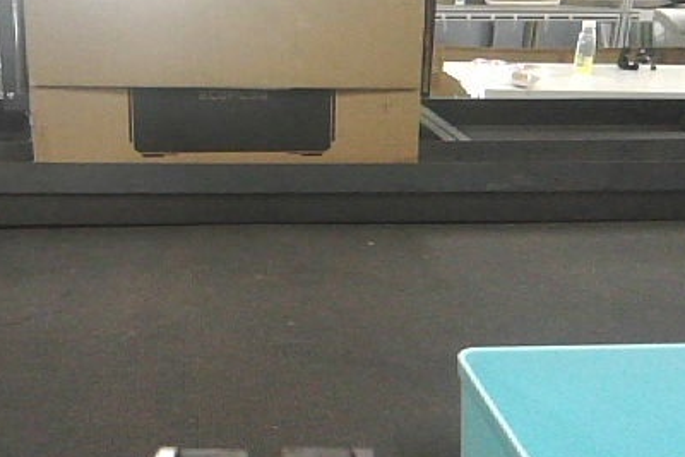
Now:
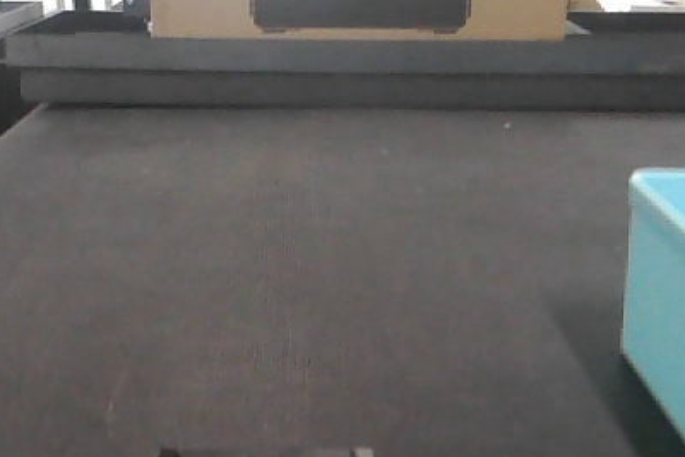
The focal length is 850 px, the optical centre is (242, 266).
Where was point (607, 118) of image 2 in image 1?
[457, 234]
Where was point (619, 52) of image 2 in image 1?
[465, 172]
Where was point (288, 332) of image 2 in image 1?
out of view
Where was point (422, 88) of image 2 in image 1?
[292, 206]
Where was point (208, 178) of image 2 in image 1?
[92, 317]
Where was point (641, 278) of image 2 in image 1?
[474, 445]
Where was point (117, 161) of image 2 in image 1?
[2, 299]
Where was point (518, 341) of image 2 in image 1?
out of view
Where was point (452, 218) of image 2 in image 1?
[320, 356]
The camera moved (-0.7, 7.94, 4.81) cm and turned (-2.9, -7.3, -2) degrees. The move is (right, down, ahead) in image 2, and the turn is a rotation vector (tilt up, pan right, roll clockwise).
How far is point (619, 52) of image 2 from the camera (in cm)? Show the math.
In image 1: (465, 172)
Lens distortion: small
Corrected for the turn = (465, 172) rotated by (2.9, 7.3, 2) degrees = (592, 133)
Parallax in y = 133 - 52 = 81 px
Pixels from centre = 133 - 266 = -133 px
Depth = (focal length * move down - pixels from centre * move ahead) / parallax = (850 * 7.94 - (-133) * 4.81) / 81 = (6749 - (-639.73)) / 81 = 7388.73 / 81 = 91.2 cm
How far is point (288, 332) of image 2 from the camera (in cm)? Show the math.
In image 1: out of view, so can't triangulate
Estimated depth: about 48.8 cm
